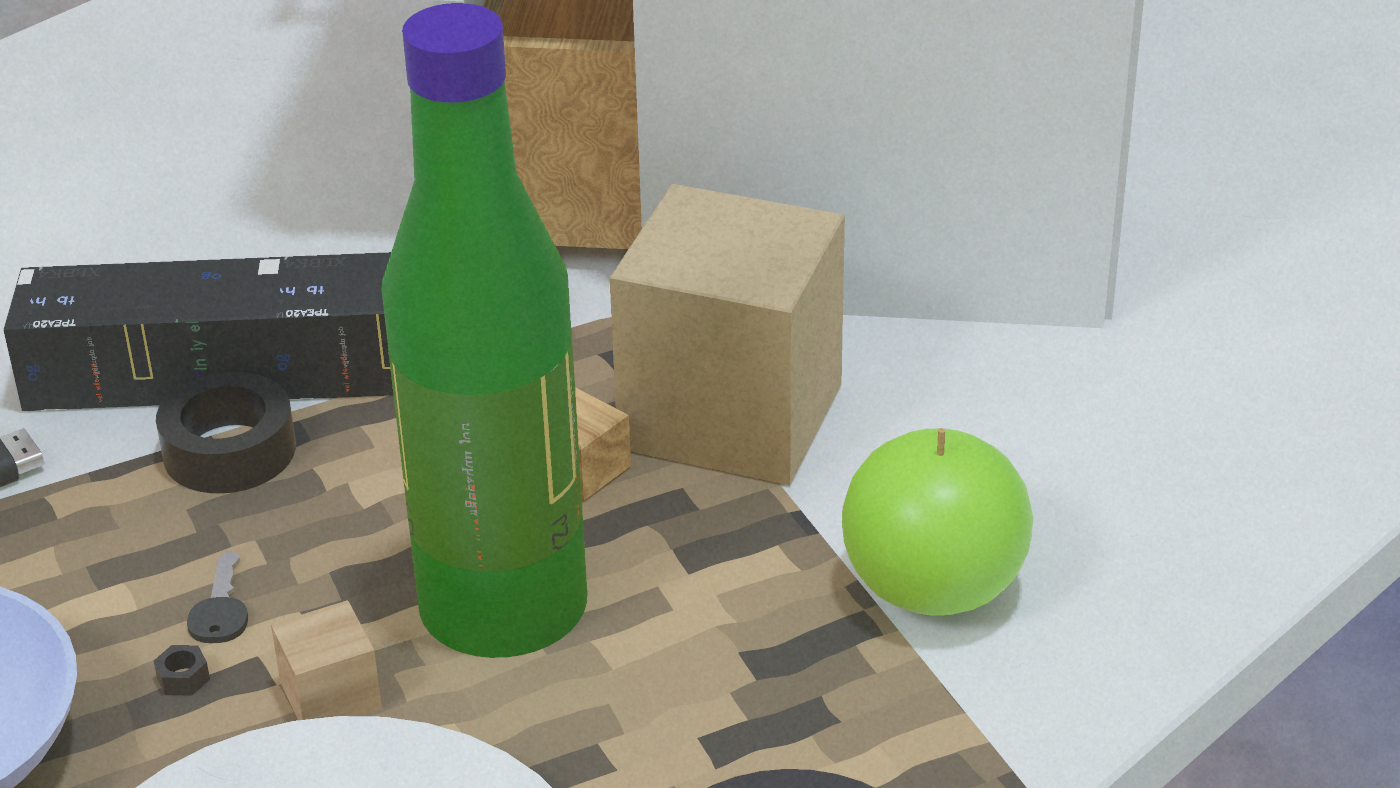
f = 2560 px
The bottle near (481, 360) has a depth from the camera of 80.5 centimetres.
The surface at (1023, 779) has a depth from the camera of 83.4 centimetres.
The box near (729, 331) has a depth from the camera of 91.8 centimetres.
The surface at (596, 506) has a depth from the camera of 94.6 centimetres.
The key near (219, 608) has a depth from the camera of 90.2 centimetres.
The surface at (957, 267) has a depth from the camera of 101.8 centimetres.
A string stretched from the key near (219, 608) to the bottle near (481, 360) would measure 16.4 centimetres.
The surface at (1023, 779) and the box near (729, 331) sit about 19.5 centimetres from each other.
